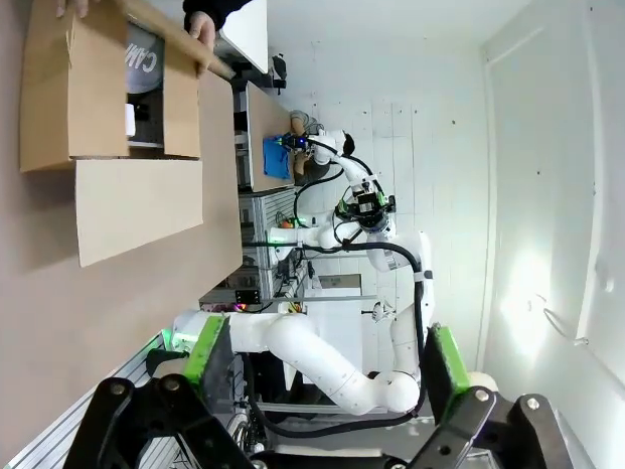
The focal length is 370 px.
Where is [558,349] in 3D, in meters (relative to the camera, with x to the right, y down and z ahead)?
(1.765, 0.823, 2.128)

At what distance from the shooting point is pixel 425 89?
312.1 centimetres

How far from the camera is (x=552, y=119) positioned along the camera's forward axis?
6.623 ft

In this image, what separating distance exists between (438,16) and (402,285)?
2.476 meters

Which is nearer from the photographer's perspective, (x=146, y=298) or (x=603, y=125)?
(x=146, y=298)

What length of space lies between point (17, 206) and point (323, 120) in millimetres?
3216

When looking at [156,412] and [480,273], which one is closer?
[156,412]

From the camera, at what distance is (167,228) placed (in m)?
0.548

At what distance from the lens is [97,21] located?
33.6 centimetres

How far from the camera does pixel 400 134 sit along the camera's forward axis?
10.703 feet

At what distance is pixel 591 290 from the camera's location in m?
1.753

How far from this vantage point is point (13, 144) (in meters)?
0.331

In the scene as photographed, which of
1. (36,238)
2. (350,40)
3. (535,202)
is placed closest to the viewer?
(36,238)

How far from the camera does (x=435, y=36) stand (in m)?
2.826

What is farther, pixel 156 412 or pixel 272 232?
pixel 272 232

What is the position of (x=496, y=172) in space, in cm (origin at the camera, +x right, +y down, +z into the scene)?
(173.4, -58.5, 312.6)

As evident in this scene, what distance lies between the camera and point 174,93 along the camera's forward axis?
546mm

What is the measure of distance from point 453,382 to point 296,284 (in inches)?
91.59

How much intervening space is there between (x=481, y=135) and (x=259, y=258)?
2.454m

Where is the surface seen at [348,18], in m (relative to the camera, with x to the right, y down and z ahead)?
(0.297, -1.762, 2.628)

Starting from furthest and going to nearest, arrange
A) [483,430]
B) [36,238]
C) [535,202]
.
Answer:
[535,202], [36,238], [483,430]

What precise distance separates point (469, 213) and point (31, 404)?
356.1 cm

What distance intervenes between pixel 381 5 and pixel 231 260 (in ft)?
7.739
